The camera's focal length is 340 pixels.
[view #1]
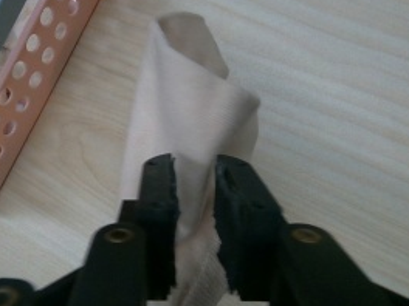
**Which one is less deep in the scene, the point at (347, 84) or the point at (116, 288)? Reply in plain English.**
Of the point at (347, 84) and the point at (116, 288), the shallower in depth is the point at (116, 288).

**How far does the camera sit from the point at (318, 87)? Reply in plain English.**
The distance from the camera to the point at (318, 87) is 18.9 centimetres.

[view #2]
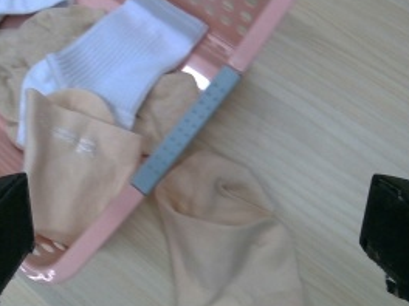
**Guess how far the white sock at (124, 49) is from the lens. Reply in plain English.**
Along the camera's viewing axis, the white sock at (124, 49) is 25.1 centimetres out.

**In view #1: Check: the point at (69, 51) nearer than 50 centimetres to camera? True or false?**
true

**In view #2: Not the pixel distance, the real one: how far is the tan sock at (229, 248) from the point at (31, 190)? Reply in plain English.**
The tan sock at (229, 248) and the point at (31, 190) sit about 13.1 centimetres from each other.

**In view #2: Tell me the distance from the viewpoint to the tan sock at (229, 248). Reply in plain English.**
The range from the camera to the tan sock at (229, 248) is 22.9 centimetres.

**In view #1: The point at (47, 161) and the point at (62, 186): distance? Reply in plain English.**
The 3D distance between the point at (47, 161) and the point at (62, 186) comes to 1.8 centimetres.

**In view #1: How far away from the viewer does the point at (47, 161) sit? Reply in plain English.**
The picture puts the point at (47, 161) at a depth of 19.1 centimetres.

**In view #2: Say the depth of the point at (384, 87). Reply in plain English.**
Measured from the camera, the point at (384, 87) is 26.9 centimetres away.

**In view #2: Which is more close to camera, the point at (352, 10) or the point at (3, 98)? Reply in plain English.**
Checking the point at (352, 10) against the point at (3, 98), the one with less depth is the point at (3, 98).

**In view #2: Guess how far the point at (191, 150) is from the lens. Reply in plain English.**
The distance between the lens and the point at (191, 150) is 25.2 centimetres.

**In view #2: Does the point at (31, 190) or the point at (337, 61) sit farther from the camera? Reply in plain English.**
As for the point at (31, 190) and the point at (337, 61), the farther away is the point at (337, 61).

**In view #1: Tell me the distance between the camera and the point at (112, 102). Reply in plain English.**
Seen from the camera, the point at (112, 102) lies at a depth of 19.3 centimetres.

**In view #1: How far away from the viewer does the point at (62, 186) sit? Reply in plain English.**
The estimated depth of the point at (62, 186) from the camera is 18.9 centimetres.

